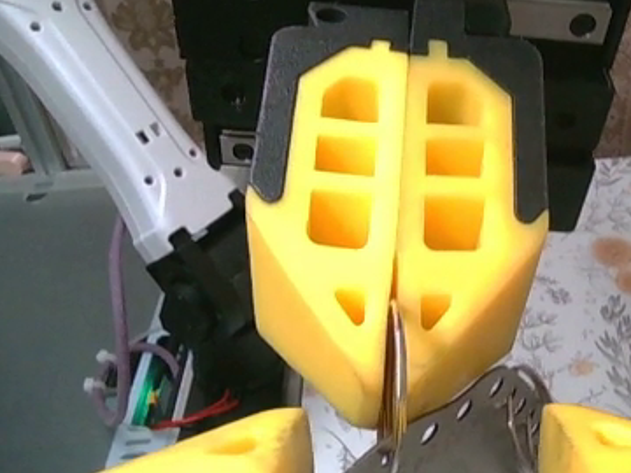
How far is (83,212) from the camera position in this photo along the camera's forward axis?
2.406ft

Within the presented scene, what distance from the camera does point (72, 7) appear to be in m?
0.43

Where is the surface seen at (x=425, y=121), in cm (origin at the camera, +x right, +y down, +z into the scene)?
(1.9, -2.0, 11.9)

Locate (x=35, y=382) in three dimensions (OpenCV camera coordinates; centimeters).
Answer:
(-21.1, 11.1, 57.1)

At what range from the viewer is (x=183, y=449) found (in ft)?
0.28

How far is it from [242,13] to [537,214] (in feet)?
0.26

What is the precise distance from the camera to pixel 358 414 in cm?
10.8

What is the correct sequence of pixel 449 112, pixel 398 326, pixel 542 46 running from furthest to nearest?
pixel 542 46
pixel 449 112
pixel 398 326

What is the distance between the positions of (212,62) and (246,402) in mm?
387

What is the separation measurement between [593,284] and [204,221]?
0.33 m

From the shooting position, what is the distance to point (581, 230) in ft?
2.01

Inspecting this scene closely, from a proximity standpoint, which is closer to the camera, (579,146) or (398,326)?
(398,326)

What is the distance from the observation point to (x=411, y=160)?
116mm

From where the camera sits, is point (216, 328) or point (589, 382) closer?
point (216, 328)

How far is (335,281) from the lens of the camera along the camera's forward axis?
10.7 centimetres

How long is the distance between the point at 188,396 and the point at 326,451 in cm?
11.4

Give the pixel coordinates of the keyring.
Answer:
(397,363)

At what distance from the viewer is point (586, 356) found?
506 millimetres
